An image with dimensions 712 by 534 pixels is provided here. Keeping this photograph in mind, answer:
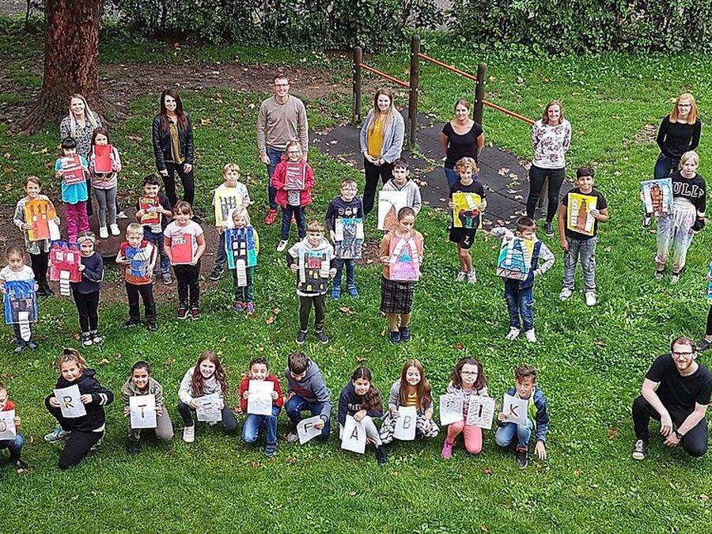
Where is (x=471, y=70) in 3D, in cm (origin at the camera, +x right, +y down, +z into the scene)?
(200, -339, 1736)

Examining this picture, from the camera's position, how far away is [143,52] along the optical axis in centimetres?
1791

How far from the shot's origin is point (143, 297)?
10.1 m

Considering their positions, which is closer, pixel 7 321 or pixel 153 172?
pixel 7 321

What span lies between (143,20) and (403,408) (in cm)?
1248

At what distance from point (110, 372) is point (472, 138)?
499cm

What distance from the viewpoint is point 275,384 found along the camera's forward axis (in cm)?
850

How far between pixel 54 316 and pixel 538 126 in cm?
583

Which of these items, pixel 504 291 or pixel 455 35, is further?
pixel 455 35

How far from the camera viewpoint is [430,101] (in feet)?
53.0

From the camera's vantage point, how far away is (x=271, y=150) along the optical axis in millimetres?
12270

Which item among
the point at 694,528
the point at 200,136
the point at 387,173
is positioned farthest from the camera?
the point at 200,136

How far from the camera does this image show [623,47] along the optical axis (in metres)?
18.2

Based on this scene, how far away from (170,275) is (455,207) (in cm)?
327

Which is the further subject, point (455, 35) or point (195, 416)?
point (455, 35)

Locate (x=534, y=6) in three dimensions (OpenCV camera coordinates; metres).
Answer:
(3.16, -4.61, 17.85)

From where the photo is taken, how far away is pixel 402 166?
35.4 ft

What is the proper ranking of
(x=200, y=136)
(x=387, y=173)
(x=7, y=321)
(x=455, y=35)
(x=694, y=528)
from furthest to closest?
(x=455, y=35)
(x=200, y=136)
(x=387, y=173)
(x=7, y=321)
(x=694, y=528)

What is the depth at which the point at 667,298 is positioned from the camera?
10.6m

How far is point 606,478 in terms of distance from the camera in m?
8.25

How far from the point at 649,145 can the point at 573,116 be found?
1.45 metres

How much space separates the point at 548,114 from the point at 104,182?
5.18 meters

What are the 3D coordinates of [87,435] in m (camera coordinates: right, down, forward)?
(-2.26, 1.42, 8.40)
